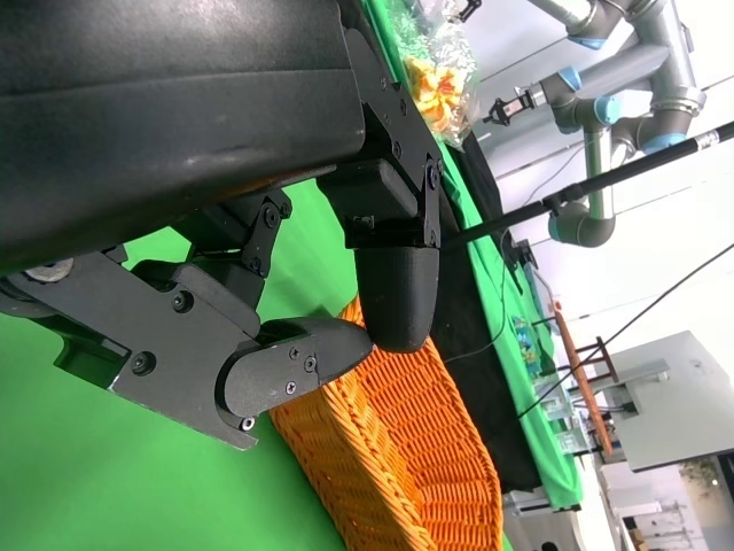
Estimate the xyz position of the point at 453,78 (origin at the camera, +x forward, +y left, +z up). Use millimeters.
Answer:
(852, -150, 377)

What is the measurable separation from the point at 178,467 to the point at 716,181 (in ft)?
7.11

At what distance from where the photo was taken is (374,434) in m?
0.45

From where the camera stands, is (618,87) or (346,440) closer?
(346,440)

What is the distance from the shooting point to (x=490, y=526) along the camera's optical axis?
0.45 meters

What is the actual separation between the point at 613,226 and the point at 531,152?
1.813 ft

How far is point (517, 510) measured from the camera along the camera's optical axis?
1063mm

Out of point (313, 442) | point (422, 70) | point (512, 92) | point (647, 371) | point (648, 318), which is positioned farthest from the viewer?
point (648, 318)

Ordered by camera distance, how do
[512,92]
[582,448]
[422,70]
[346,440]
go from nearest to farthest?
[346,440] < [422,70] < [582,448] < [512,92]

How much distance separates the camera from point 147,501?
23.8 cm

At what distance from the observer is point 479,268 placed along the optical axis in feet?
3.03

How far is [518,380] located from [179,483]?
82.7 centimetres

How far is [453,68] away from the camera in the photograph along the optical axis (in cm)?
85.3

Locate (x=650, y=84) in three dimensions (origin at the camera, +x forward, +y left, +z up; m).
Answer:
(1.468, -0.914, 0.636)

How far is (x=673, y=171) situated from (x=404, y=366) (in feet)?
6.05

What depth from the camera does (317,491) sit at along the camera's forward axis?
0.35 meters

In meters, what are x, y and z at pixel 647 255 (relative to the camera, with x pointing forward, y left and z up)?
(1.905, -1.166, 0.091)

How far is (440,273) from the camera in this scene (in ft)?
2.99

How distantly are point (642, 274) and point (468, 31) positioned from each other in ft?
4.09

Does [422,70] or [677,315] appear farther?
[677,315]

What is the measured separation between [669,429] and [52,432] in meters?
1.52

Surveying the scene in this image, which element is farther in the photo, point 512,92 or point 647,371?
point 512,92

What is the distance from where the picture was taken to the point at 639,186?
1837mm
